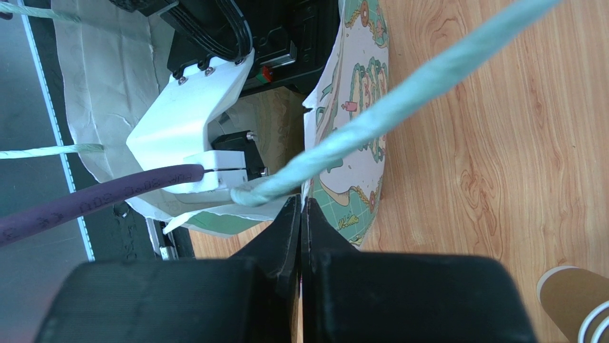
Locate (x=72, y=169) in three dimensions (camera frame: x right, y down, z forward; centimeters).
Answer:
(-32.6, -0.1, 43.3)

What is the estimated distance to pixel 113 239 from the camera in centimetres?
43.6

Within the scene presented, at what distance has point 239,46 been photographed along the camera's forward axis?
153 mm

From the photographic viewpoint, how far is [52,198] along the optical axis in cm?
44.8

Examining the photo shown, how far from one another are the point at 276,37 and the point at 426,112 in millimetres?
254

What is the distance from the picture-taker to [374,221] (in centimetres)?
37.5

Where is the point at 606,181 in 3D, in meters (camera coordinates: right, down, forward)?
(0.329, 0.012, 0.327)

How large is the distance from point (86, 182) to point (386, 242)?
41.9 centimetres

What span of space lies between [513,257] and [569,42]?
24.0cm

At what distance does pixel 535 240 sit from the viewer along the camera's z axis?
34.6 cm

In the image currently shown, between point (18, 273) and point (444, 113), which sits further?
point (18, 273)

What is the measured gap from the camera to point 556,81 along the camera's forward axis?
325mm

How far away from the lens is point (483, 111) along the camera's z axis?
1.115 ft

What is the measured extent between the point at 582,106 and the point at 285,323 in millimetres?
412

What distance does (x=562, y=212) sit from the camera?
338 millimetres

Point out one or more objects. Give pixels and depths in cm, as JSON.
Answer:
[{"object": "brown cup", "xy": [572, 300], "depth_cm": 29.1}]

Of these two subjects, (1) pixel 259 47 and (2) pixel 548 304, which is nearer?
(1) pixel 259 47

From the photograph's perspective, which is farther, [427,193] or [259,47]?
[427,193]
